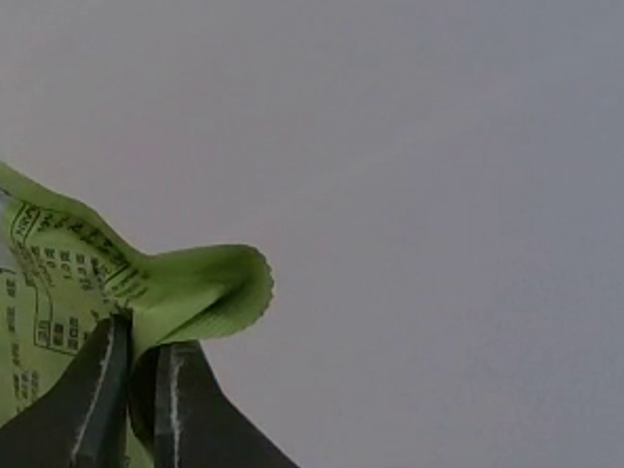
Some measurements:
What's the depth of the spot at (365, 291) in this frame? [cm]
The depth is 44.8cm.
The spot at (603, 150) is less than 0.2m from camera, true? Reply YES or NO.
NO
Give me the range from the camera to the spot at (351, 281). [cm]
45.2cm, roughly.
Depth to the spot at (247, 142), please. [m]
The spot at (247, 142) sits about 0.486m away.
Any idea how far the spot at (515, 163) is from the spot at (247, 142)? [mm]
It's about 150mm.
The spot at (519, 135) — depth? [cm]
Close to 42.7cm.
